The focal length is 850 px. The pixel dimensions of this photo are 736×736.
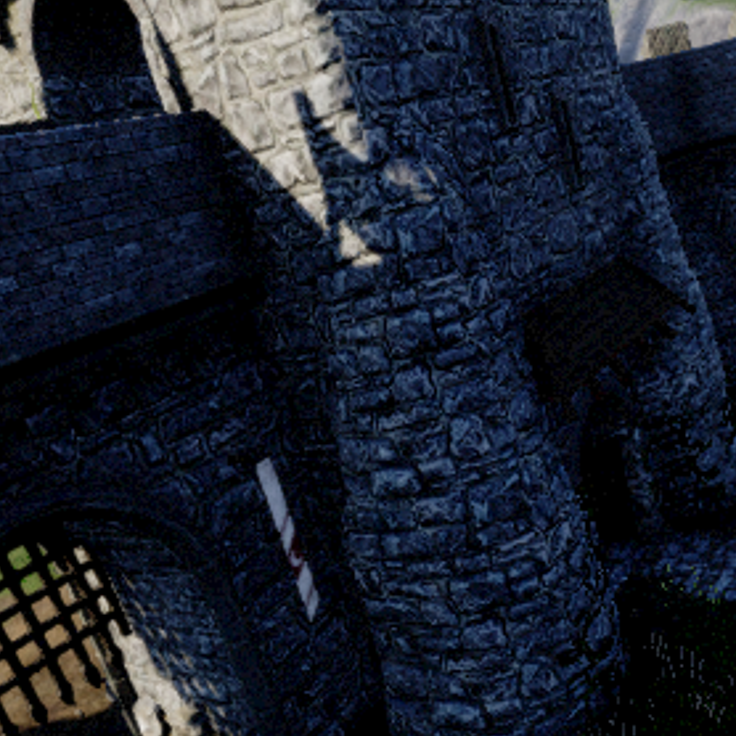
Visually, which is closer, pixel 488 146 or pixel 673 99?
pixel 488 146

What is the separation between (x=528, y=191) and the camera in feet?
50.5

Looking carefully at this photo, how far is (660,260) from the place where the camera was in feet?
61.3

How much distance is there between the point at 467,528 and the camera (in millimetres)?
12743

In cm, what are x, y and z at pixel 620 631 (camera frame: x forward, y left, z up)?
(1501, -476, -494)

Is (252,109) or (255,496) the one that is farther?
(255,496)

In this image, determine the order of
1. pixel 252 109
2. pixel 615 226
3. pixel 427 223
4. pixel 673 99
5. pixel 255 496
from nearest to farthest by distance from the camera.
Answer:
pixel 427 223 < pixel 252 109 < pixel 255 496 < pixel 615 226 < pixel 673 99

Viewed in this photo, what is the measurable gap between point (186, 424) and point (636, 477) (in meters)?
10.3

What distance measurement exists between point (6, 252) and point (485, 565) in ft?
25.4

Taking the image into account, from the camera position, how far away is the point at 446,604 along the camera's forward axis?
43.0ft

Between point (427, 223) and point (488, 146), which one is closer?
point (427, 223)

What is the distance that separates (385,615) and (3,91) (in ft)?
37.9

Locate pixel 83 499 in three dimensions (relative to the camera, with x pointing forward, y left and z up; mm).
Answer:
(11926, 3689, -1804)

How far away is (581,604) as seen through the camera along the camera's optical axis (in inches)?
531

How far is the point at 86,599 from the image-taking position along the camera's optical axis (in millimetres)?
15255

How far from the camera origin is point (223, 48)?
13.1 meters

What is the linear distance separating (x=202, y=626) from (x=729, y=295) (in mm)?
18183

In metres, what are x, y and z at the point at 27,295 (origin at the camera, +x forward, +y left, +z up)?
(11.36, 4.11, 0.85)

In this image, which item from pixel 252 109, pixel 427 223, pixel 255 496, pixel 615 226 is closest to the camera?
pixel 427 223

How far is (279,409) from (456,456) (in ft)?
12.0

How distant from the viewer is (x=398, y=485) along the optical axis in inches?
510

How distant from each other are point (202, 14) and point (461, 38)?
4032 millimetres

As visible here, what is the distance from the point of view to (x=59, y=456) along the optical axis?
11991 millimetres
